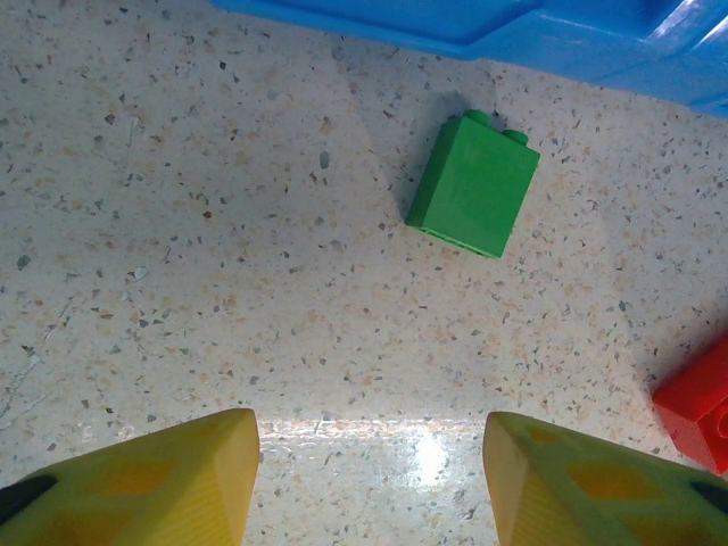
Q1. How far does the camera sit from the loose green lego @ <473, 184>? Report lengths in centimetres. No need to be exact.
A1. 14 cm.

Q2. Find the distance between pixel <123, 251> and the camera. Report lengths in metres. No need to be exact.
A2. 0.14 m.

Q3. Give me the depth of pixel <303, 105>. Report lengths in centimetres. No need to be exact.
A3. 14 cm.

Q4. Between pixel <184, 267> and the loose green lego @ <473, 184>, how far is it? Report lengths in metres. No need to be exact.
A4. 0.10 m.

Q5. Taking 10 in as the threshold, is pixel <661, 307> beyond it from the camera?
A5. No.

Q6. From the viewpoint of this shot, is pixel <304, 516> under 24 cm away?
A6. Yes.

